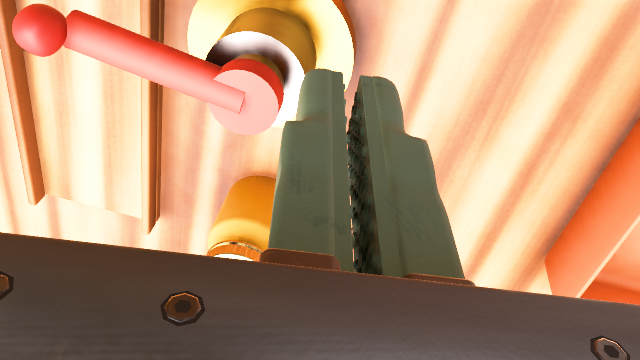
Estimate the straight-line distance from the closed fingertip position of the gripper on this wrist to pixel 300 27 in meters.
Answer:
0.137

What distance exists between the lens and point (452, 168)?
338 millimetres

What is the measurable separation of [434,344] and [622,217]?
270mm

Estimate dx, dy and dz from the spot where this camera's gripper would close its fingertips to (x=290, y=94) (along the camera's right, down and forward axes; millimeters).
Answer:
(-22, -21, 116)

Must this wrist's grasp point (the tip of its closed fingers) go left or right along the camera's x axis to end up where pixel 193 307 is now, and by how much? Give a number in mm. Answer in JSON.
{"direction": "left", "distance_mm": 21}

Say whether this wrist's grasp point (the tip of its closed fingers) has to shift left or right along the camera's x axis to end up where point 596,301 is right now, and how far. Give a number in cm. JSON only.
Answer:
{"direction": "right", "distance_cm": 2.9}

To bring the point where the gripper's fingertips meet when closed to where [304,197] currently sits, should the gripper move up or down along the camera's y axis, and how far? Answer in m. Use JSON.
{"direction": "down", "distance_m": 0.024}

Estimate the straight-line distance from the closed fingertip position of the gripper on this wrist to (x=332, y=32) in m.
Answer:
0.139

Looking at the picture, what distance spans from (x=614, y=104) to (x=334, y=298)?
28.8 cm

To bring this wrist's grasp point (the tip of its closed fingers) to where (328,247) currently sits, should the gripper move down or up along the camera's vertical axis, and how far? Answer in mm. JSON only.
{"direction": "down", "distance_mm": 32}

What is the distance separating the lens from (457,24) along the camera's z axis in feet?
0.930

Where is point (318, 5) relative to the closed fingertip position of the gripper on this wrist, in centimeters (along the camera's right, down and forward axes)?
(-0.8, -6.7, 12.0)

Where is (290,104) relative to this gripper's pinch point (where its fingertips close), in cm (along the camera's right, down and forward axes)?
(-2.2, -1.7, 11.9)

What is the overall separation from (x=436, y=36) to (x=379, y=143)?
19.1cm

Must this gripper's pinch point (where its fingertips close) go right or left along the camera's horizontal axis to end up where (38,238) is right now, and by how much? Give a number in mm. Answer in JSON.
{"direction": "left", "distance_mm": 41}

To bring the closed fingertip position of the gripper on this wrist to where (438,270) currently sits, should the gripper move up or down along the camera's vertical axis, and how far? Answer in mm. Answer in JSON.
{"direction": "down", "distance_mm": 36}

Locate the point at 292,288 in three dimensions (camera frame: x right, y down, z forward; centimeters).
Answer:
(-0.3, 1.3, 6.4)

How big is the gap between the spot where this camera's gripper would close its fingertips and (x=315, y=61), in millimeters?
141

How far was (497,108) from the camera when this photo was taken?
0.309m

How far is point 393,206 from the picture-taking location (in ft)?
0.329
